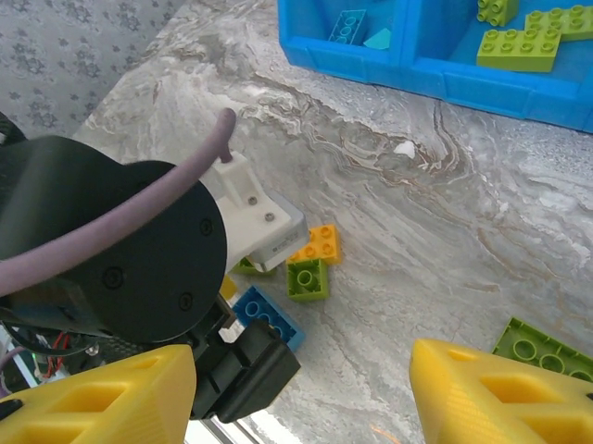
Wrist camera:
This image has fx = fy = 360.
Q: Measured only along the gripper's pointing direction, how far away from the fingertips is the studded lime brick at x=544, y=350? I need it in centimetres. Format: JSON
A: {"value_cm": 10.6}
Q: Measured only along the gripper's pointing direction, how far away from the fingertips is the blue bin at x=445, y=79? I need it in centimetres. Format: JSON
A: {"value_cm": 26.7}
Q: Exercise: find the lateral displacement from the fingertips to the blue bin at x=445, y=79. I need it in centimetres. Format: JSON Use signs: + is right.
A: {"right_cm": 12.9}
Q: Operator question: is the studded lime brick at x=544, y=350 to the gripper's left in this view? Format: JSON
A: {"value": false}
